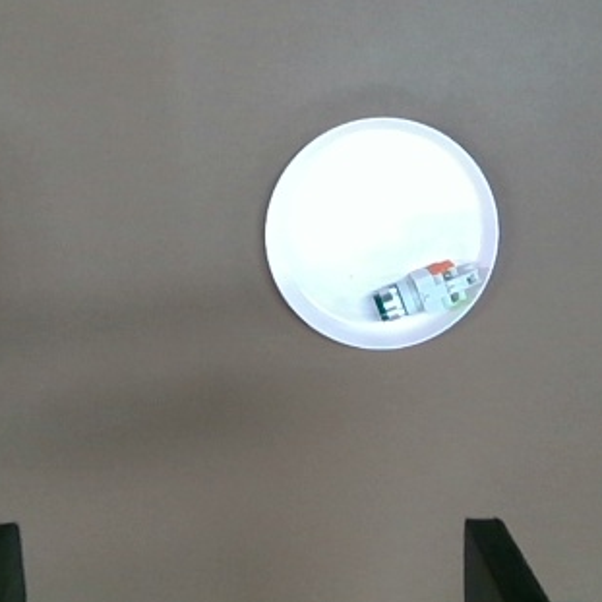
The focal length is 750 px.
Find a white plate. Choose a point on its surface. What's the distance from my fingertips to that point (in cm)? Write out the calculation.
Where the fingertips would meet: at (243, 535), depth ≈ 16.4 cm
White plate: at (380, 200), depth ≈ 60.6 cm
Ahead = object depth - fingertip depth = 60.6 - 16.4 = 44.2 cm
Right of the fingertips ≈ 8.1 cm
Down from the fingertips ≈ -11.0 cm
Distance = sqrt(ahead^2 + right^2 + down^2) = sqrt(44.2^2 + 8.1^2 + (-11.0)^2) = 46.3 cm
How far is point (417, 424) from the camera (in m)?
0.634
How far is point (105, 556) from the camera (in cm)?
65.8
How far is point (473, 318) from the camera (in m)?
0.620
